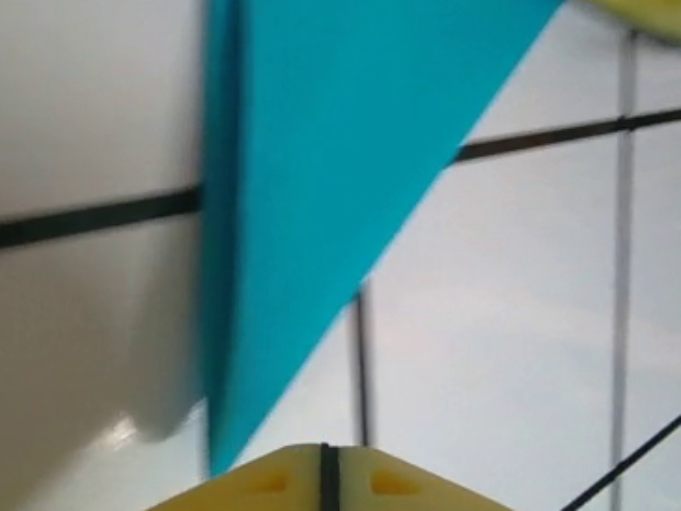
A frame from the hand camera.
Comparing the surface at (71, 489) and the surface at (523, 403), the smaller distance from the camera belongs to the surface at (71, 489).
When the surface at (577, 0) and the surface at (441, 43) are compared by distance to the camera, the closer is the surface at (441, 43).
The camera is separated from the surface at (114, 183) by 99 mm.
